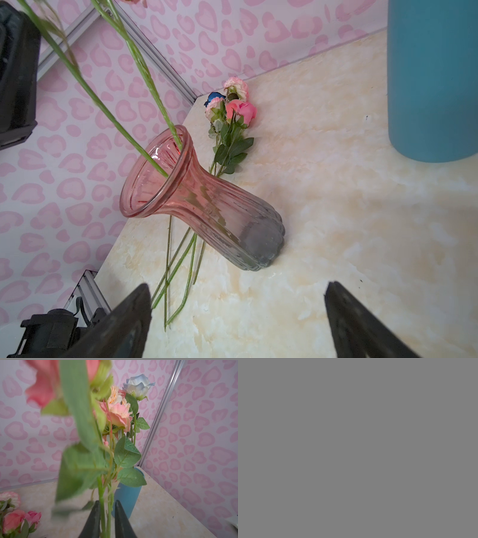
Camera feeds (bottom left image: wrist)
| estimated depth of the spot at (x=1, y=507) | 29.2 cm |
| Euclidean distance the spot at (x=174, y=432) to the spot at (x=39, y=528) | 82.6 cm |
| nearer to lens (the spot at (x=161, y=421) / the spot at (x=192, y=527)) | the spot at (x=192, y=527) |
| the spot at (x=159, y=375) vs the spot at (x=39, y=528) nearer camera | the spot at (x=39, y=528) |
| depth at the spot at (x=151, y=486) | 68.3 cm |
